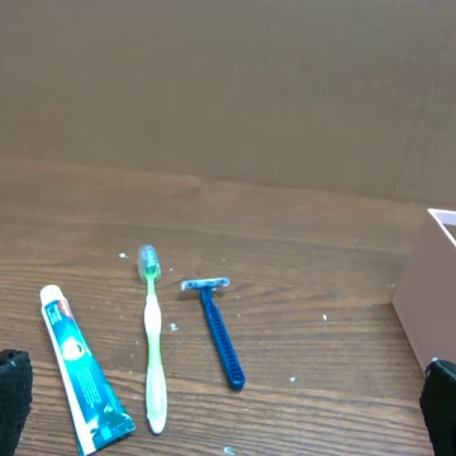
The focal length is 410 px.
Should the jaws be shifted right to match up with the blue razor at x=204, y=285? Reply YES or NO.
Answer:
NO
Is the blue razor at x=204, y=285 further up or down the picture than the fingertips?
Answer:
up
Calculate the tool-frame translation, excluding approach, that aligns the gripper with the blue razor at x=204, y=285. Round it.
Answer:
left by 0.02 m, then down by 0.14 m
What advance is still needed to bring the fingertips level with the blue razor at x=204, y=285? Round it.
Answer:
0.24 m
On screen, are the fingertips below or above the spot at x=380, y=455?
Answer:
above
